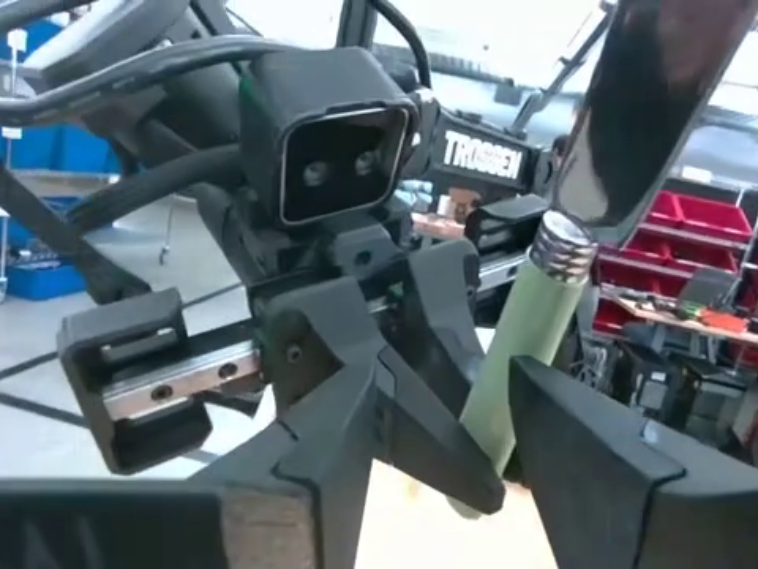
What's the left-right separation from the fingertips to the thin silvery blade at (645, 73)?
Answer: 0.027 m right
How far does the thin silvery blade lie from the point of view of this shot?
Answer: 0.075 m
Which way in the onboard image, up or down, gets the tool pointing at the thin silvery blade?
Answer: up
